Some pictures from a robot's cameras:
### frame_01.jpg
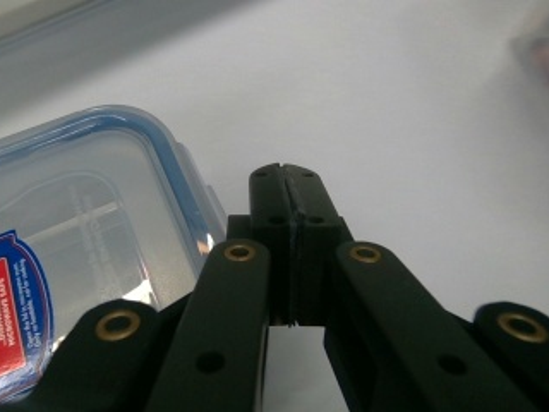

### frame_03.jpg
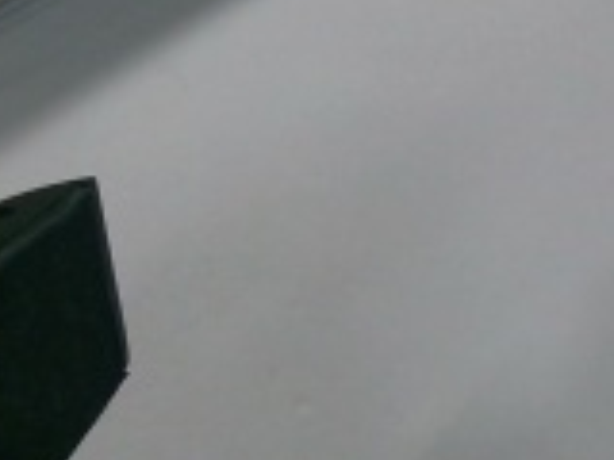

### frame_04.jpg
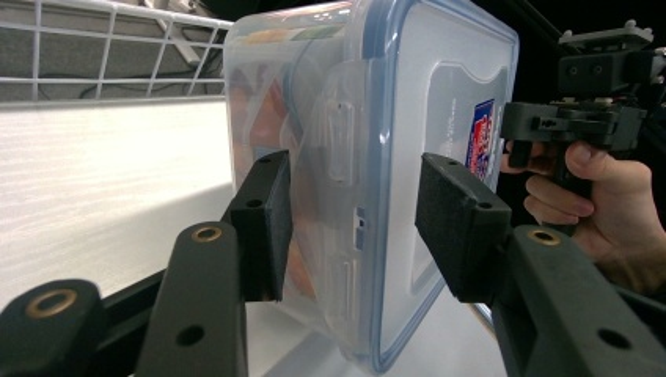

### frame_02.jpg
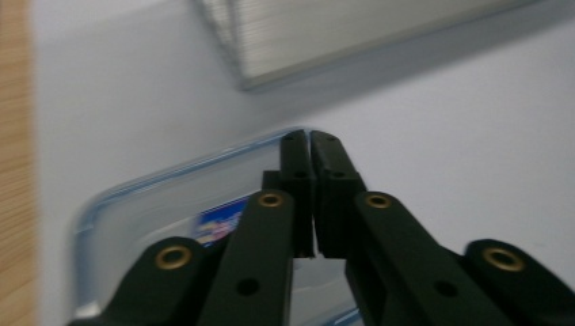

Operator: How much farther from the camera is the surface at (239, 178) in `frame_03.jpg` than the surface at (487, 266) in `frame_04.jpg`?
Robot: 11.7 cm
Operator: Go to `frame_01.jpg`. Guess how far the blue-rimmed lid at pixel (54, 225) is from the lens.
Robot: 12.8 cm
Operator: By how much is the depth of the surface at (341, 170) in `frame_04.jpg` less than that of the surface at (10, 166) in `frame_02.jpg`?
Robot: 7.4 cm
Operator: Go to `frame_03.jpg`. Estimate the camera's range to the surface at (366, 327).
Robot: 17.1 cm
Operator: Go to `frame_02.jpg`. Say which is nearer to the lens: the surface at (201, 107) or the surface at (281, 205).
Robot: the surface at (281, 205)
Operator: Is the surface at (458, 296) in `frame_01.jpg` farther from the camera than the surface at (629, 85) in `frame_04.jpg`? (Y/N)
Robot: N
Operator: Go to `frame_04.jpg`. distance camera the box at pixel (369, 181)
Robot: 10.9 cm
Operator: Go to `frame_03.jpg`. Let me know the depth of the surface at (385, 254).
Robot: 18.0 cm
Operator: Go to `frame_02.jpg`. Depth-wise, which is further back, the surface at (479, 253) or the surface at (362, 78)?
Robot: the surface at (362, 78)
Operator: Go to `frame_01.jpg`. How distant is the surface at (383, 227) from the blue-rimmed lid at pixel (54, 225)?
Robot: 12.3 cm
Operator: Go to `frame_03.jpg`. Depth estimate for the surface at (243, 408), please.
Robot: 16.5 cm
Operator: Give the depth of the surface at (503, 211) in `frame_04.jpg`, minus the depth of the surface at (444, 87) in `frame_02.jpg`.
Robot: -16.4 cm
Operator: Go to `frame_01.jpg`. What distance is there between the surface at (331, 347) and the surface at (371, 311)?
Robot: 2.4 cm
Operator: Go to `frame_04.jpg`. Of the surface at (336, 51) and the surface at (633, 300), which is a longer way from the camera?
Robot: the surface at (336, 51)
